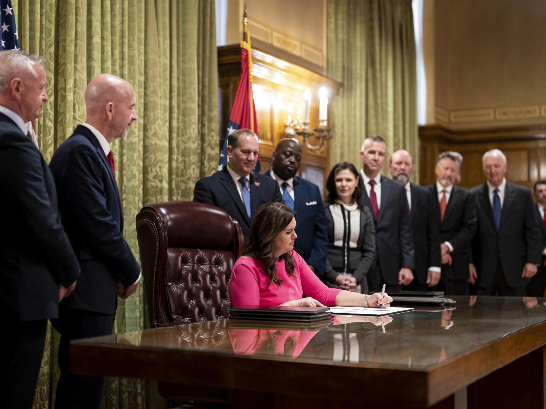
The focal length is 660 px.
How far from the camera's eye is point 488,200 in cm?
546

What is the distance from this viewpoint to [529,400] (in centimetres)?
277

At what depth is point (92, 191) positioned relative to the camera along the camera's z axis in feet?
7.71

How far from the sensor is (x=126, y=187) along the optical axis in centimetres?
404

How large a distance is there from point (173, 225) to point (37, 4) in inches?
57.7

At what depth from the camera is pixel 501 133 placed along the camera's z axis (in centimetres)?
883

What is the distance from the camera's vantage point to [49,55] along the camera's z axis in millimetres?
3458

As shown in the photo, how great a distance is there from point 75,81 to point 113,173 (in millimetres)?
1260

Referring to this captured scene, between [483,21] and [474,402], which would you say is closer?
[474,402]

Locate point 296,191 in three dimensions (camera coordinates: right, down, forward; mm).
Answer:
(150, -84, 4251)

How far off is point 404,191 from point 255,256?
7.21 ft

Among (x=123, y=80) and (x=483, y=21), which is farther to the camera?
(x=483, y=21)

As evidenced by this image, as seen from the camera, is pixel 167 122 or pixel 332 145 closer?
pixel 167 122

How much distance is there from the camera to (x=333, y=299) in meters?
2.76

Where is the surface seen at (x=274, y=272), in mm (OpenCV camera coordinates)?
(5, 271, 2625)

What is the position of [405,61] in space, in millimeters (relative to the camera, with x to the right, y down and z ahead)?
(1641, -1763, 8203)

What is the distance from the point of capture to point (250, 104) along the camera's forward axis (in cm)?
491

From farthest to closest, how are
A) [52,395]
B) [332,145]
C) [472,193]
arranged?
[332,145] > [472,193] > [52,395]

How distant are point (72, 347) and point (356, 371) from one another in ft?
2.43

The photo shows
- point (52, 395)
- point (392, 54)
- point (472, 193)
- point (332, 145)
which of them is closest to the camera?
point (52, 395)

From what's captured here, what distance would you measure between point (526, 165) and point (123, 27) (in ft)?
20.9

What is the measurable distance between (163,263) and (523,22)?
767cm

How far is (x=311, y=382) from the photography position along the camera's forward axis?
4.46ft
